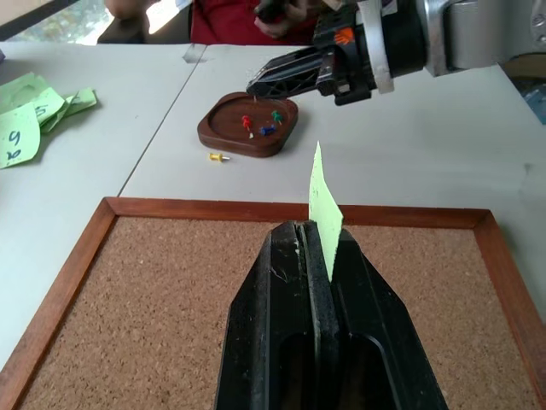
Estimate the distance between the camera and the surface at (188, 52). In centimeters, please. Leave out the unit.

53.6

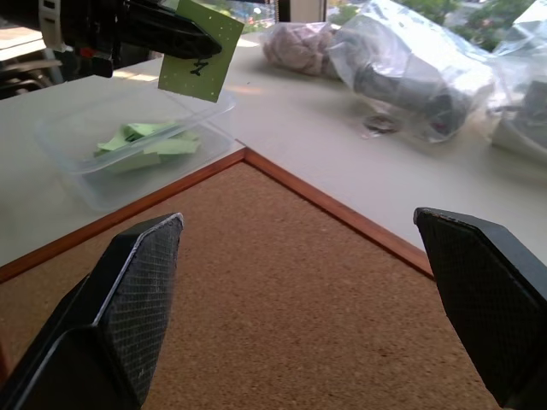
Estimate the distance between the camera and the surface at (121, 304). In centimeters, please. Leave out the unit.

6.2

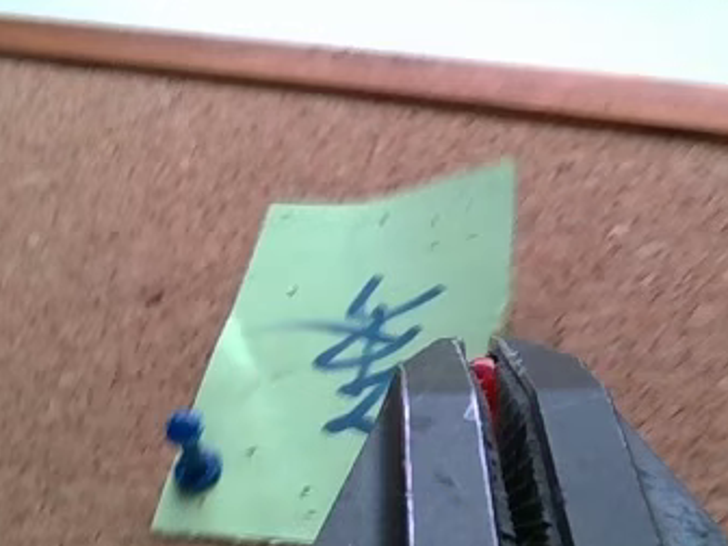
Estimate the distance between the camera and the blue pushpin at (196, 458). In centimeters, please. Leave out the unit.

12.5

